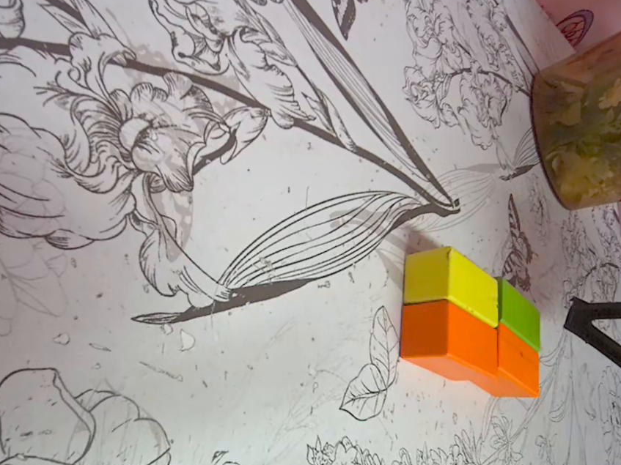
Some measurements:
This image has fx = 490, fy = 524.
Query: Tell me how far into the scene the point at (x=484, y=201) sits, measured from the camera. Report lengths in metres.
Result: I'd estimate 0.419 metres.
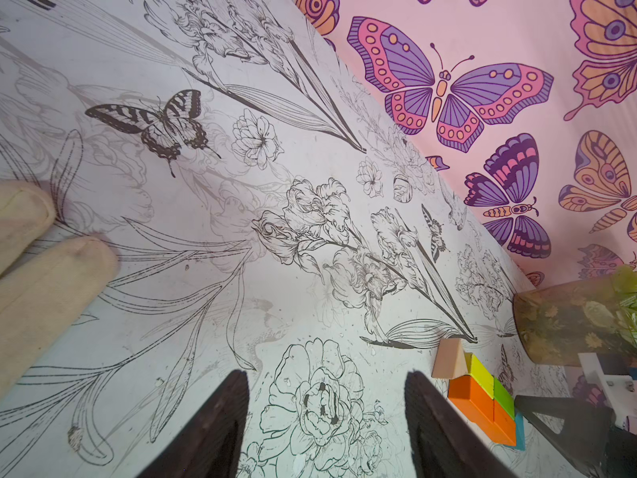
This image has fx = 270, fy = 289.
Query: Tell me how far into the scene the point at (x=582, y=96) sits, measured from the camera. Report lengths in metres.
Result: I'd estimate 0.402 metres.
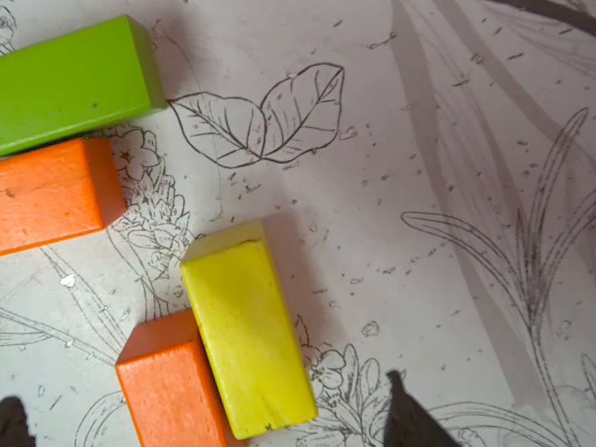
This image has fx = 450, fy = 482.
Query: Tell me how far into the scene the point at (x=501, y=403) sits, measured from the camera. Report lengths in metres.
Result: I'd estimate 0.203 metres.
